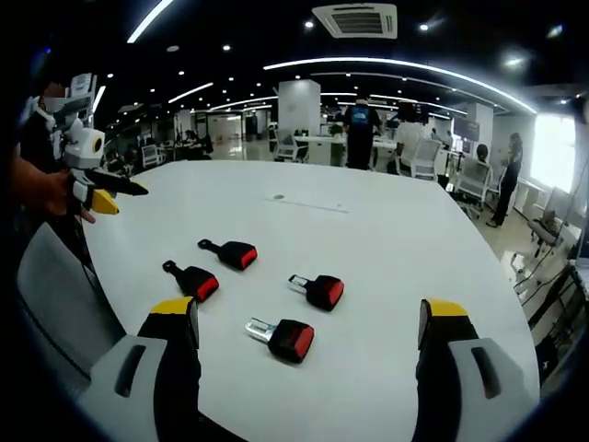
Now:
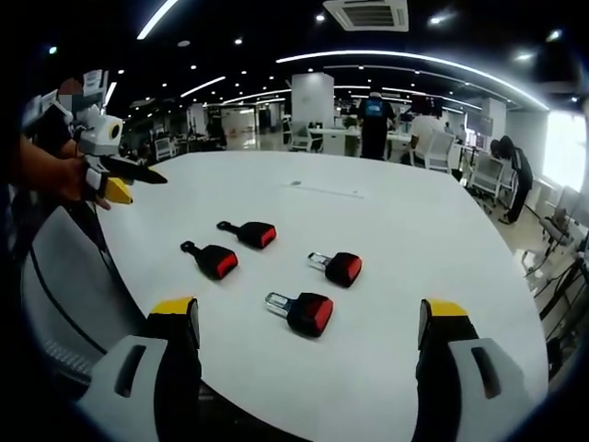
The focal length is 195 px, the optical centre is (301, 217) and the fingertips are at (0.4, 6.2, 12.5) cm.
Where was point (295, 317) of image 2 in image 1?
[275, 344]
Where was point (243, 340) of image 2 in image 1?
[225, 366]
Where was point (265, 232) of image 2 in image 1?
[245, 253]
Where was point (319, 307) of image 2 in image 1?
[300, 334]
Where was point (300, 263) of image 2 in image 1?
[281, 286]
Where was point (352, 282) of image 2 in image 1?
[334, 306]
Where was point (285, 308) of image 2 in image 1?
[266, 335]
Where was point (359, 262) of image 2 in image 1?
[341, 286]
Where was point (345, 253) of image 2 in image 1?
[326, 276]
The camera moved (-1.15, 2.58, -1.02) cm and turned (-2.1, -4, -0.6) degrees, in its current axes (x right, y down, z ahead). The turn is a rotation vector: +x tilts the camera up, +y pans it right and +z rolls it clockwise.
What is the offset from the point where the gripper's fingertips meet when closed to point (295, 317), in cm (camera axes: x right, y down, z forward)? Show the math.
Match in image 1: (275, 344)
Lens distortion: too large to triangulate
Estimated depth ≈ 22.0 cm
Right of the camera ≈ -0.8 cm
Down from the camera ≈ 12.5 cm
From the fingertips = (right, down, depth) - fingertips = (-0.8, 12.5, 22.0) - (0.4, 6.2, 12.5) = (-1.2, 6.3, 9.5) cm
Between the fingers? no
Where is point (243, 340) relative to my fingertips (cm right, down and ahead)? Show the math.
Match in image 1: (225, 366)
Lens distortion: too large to triangulate
Estimated depth ≈ 20.7 cm
Right of the camera ≈ -7.5 cm
Down from the camera ≈ 15.9 cm
From the fingertips = (right, down, depth) - fingertips = (-7.5, 15.9, 20.7) - (0.4, 6.2, 12.5) = (-7.9, 9.7, 8.2) cm
Between the fingers? no
